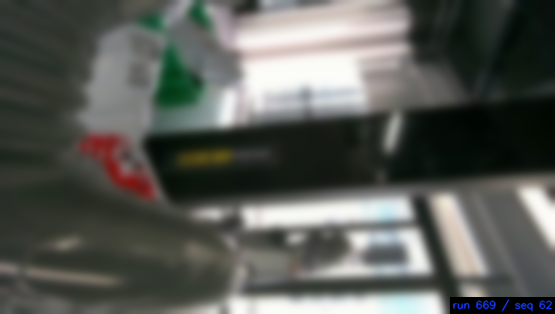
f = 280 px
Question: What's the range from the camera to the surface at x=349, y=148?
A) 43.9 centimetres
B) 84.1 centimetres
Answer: A) 43.9 centimetres

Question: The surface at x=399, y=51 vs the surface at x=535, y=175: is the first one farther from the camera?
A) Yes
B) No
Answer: A) Yes

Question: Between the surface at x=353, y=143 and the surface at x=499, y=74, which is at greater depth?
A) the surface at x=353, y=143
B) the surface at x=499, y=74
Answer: B) the surface at x=499, y=74

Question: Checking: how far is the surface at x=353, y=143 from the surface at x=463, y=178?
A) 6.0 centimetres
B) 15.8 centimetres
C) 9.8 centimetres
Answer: B) 15.8 centimetres

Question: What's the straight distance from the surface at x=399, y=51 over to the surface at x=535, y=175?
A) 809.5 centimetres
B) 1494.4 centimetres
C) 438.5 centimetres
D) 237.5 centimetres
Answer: C) 438.5 centimetres

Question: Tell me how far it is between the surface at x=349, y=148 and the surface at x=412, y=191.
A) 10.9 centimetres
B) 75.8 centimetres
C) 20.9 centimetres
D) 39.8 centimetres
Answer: A) 10.9 centimetres

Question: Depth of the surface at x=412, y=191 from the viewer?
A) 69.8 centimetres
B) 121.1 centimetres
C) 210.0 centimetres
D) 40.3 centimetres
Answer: D) 40.3 centimetres

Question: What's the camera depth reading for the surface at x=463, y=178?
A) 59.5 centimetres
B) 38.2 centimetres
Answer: B) 38.2 centimetres

